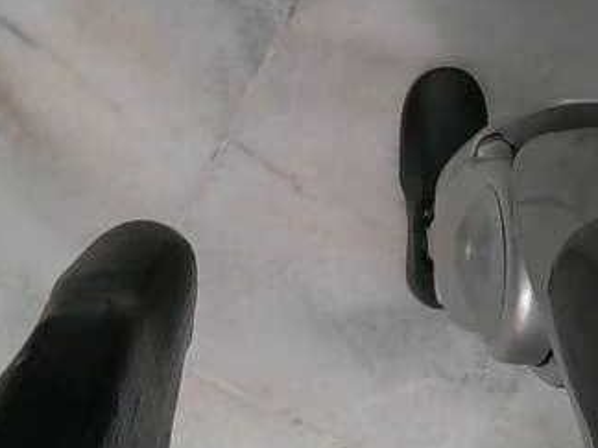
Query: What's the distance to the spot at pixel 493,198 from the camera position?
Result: approximately 31.6cm
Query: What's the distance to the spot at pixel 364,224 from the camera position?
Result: approximately 60.5cm
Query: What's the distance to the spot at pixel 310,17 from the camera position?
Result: approximately 58.0cm
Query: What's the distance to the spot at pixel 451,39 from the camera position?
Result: approximately 57.8cm
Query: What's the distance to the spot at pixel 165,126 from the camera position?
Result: approximately 59.9cm
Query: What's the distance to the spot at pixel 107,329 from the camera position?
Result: approximately 7.2cm
